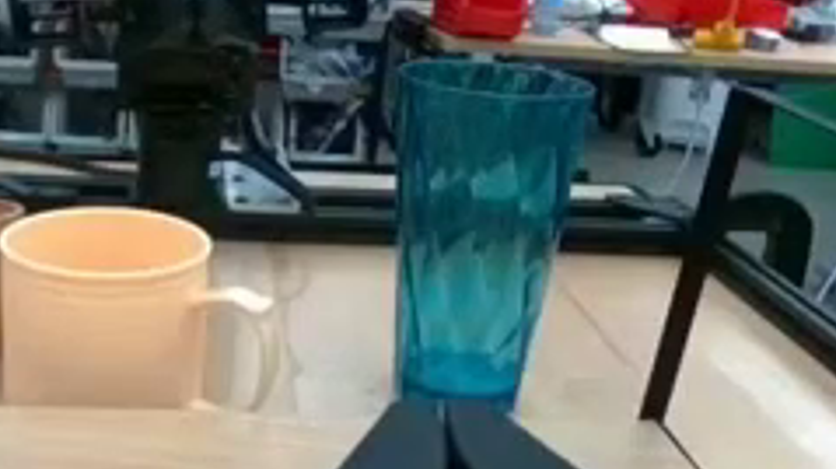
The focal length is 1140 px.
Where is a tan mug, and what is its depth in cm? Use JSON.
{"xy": [113, 299], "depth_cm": 43.2}
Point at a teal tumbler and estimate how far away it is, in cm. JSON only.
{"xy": [494, 117], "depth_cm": 48.9}
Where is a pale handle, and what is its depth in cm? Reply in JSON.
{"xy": [236, 299], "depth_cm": 44.8}
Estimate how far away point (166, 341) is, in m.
0.447
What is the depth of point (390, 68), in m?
2.399
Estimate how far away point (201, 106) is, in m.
0.728
